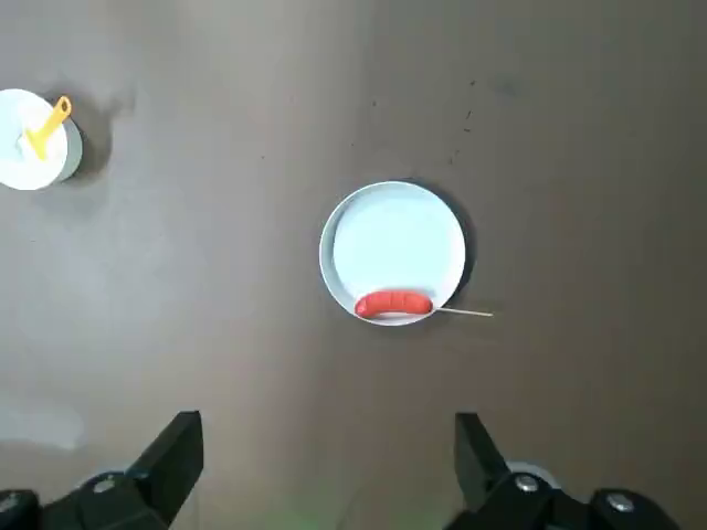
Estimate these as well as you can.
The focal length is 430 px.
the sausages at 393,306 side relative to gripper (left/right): right
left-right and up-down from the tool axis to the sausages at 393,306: right 2.2 in / down 1.6 in
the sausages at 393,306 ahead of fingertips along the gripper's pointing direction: 15.1 in
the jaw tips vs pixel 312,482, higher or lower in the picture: higher
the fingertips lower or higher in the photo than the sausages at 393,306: lower
